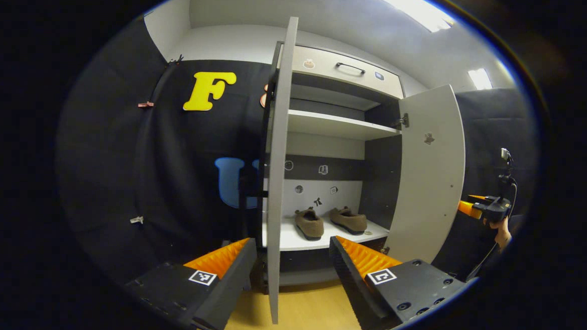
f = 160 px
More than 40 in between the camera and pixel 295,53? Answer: Nope
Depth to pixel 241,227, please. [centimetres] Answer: It's roughly 86.9 cm from the lens.
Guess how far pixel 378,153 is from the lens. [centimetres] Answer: Maybe 65.8 cm.
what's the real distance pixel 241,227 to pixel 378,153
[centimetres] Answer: That's roughly 88.1 cm.
